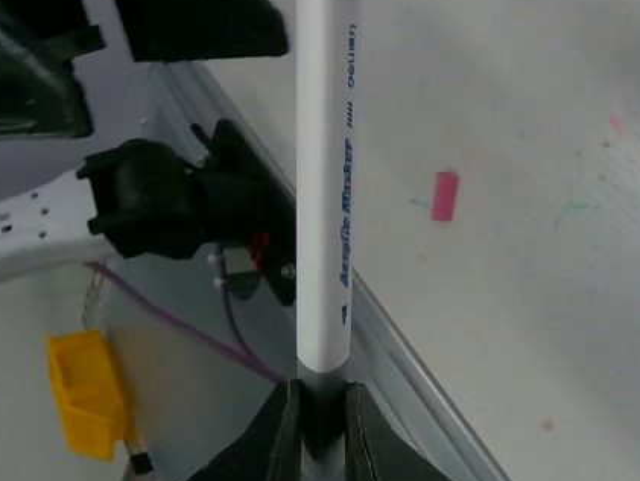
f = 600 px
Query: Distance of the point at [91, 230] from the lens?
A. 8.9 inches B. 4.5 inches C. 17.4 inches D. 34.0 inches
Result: C
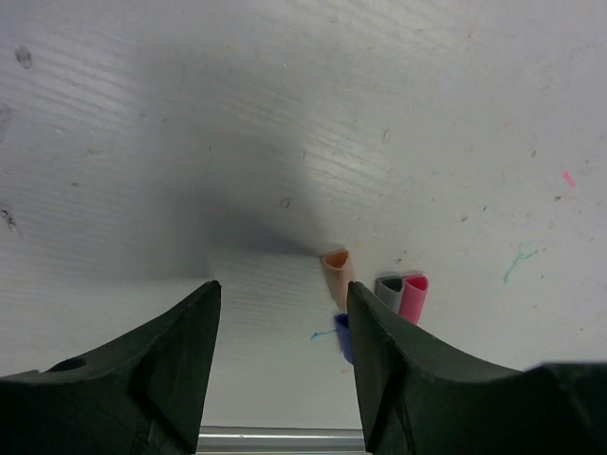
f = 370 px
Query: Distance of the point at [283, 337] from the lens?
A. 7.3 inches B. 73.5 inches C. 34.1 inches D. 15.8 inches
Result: A
